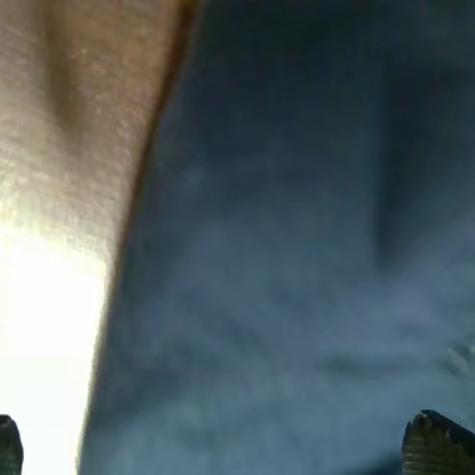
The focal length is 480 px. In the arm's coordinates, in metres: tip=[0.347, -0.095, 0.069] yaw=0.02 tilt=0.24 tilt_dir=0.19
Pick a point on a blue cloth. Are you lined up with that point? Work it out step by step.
Blue cloth: at (407, 250)
Going straight down, the gripper lands at: (159, 279)
Error right in the picture ≈ 0.091 m
Error up in the picture ≈ 0.004 m
Picture right, in the arm's axes = (cos(yaw), sin(yaw)) = (cos(0.02), sin(0.02)) = (1.000, 0.020)
Picture up, in the arm's axes = (-sin(yaw), cos(yaw)) = (-0.020, 1.000)
Move = error right × picture right + error up × picture up = 0.091 × (1.000, 0.020) + 0.004 × (-0.020, 1.000) = (0.091, 0.006) m
Target = tip + move = (0.347, -0.095) + (0.091, 0.006) = (0.438, -0.089) m
Length of the move = √(0.091² + 0.006²) = 0.091 m
Lined up (within 0.02 m)? 0.091 ≥ 0.02, so no
